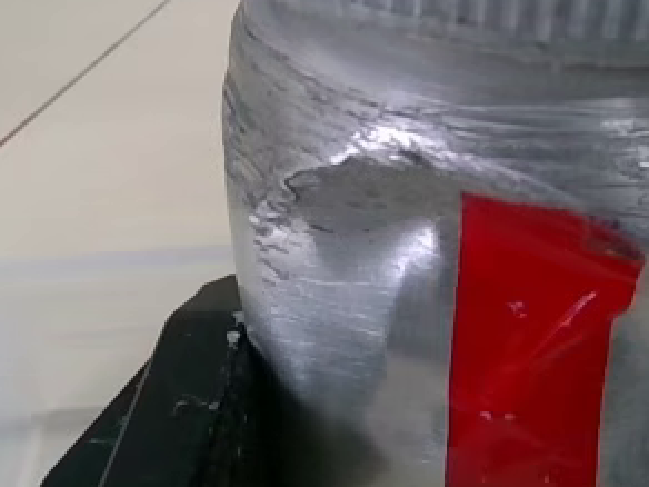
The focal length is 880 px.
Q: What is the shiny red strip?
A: It looks like a piece of red tape stuck to a silvery container.
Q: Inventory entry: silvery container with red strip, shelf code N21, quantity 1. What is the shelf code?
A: The shelf code is N21.
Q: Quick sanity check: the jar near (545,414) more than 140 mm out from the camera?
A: no
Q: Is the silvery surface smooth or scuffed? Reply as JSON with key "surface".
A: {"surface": "scuffed"}
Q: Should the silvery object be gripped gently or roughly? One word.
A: Gently
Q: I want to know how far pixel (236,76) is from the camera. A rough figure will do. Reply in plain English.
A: The depth is 66 mm.
